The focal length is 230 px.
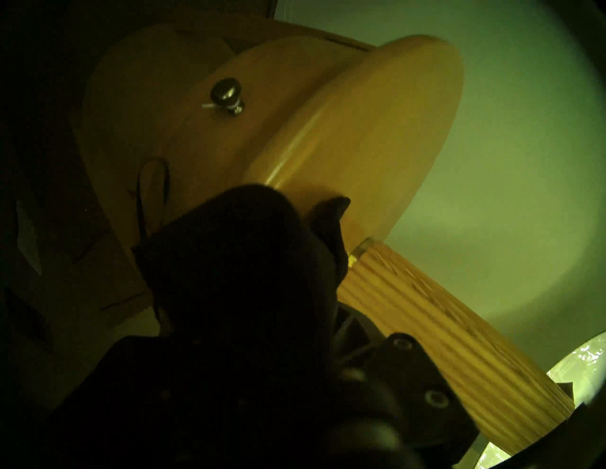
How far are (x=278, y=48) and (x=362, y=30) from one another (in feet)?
1.602

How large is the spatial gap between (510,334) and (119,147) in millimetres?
1067

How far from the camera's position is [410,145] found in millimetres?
179

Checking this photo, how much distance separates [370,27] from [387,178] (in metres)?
0.518

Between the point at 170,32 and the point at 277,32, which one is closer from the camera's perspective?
the point at 277,32

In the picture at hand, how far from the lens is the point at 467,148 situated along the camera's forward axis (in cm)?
44.3

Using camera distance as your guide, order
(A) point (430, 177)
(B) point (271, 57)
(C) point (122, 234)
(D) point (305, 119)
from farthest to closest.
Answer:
(A) point (430, 177) > (C) point (122, 234) > (B) point (271, 57) > (D) point (305, 119)

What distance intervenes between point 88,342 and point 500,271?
1.479 m

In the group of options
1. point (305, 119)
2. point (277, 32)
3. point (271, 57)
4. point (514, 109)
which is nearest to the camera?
point (305, 119)

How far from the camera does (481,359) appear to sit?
0.217 metres

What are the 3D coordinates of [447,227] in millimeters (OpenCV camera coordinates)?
(362, -13, 542)

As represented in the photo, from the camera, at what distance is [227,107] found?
12.7 cm

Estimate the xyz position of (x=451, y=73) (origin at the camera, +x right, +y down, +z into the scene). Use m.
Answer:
(0.123, -0.131, 0.161)

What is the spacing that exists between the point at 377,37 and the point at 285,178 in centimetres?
59.5

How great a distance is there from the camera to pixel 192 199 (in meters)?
0.134

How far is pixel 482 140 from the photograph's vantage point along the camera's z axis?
415 millimetres

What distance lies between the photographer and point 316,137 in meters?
0.091

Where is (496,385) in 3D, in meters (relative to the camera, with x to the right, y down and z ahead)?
(0.218, 0.170, 0.202)

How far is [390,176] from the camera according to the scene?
7.64 inches

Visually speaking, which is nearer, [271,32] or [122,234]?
[122,234]

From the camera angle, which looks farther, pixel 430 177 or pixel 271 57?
pixel 430 177

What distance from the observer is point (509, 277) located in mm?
477

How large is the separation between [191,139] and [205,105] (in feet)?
0.078
